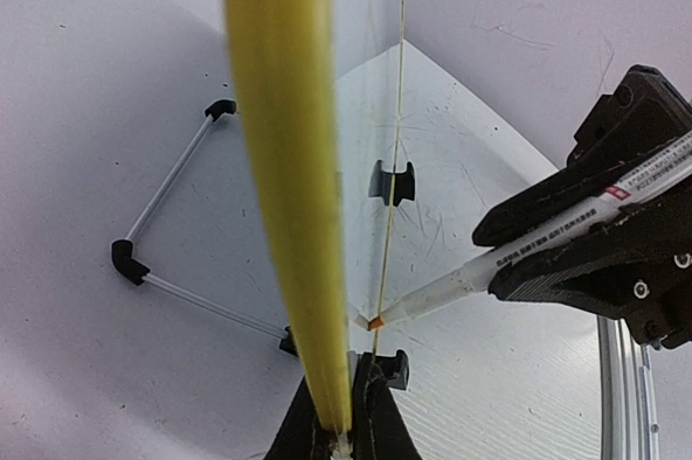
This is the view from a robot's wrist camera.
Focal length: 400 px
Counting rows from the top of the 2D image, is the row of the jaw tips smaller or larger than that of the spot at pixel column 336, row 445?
smaller
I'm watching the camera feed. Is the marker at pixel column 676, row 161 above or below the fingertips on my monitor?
above
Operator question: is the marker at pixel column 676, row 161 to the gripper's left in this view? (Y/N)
N
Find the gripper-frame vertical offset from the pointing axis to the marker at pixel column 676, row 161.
up: 5.5cm
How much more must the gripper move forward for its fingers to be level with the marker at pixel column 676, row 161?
approx. 1.6cm
